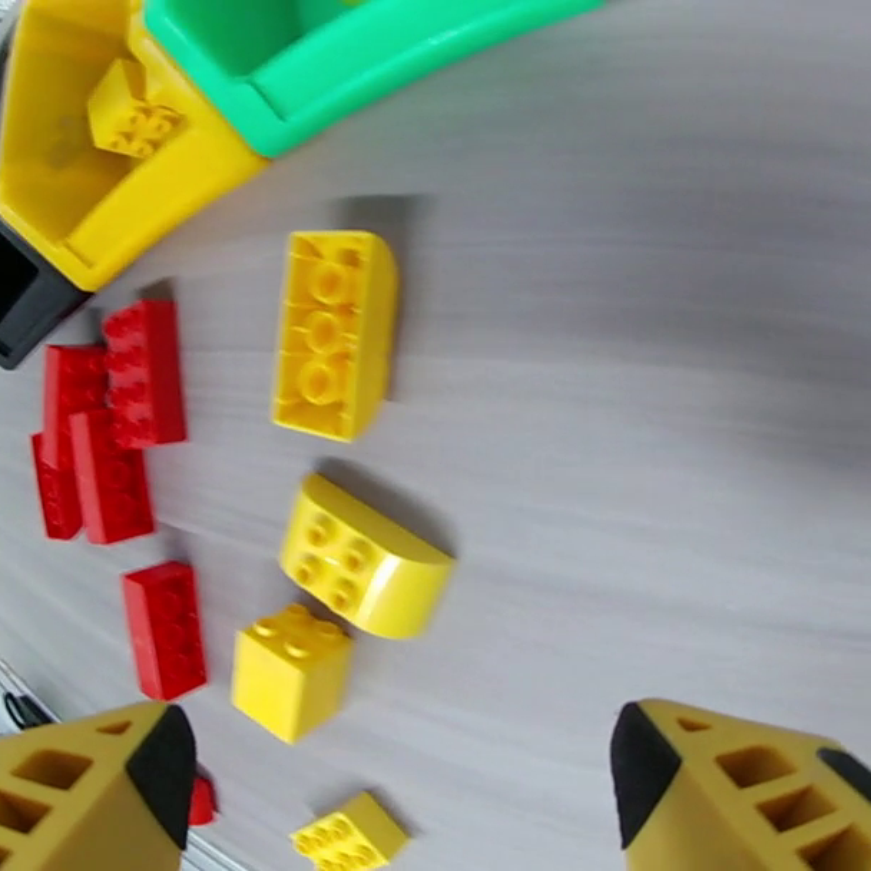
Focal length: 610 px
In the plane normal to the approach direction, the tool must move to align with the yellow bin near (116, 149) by 14.0cm to the left and 10.0cm up.
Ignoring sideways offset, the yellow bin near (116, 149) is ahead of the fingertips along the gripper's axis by 20.8cm.
